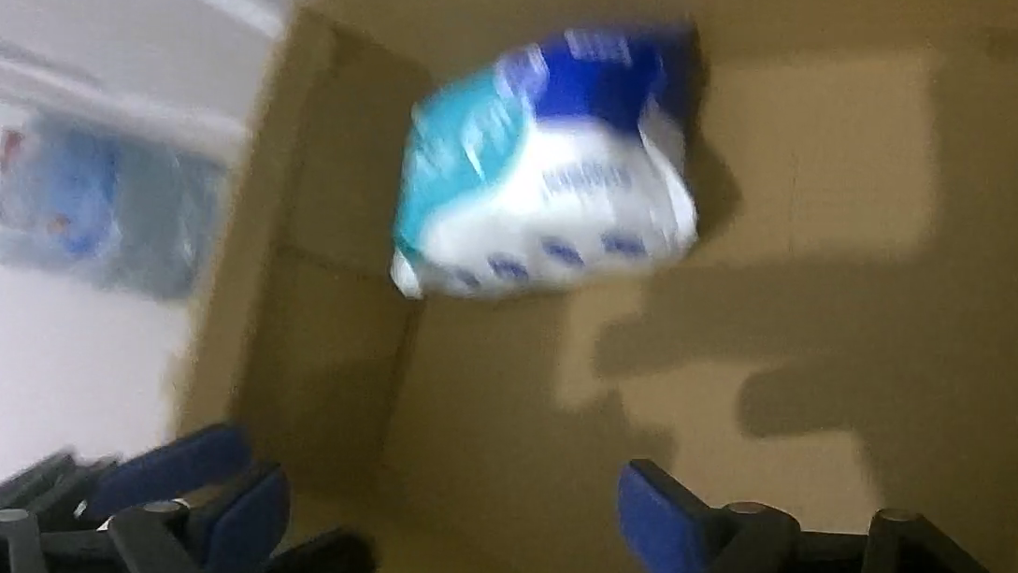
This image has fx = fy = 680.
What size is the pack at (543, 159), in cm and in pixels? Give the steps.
Real size ~ 8.8 cm
Edge pixels: (543, 41), (545, 290)
Size in pixels = sqrt((545 - 543)**2 + (290 - 41)**2) = 249 px
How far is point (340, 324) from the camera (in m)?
0.295
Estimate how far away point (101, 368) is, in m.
0.894
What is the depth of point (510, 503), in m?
0.258
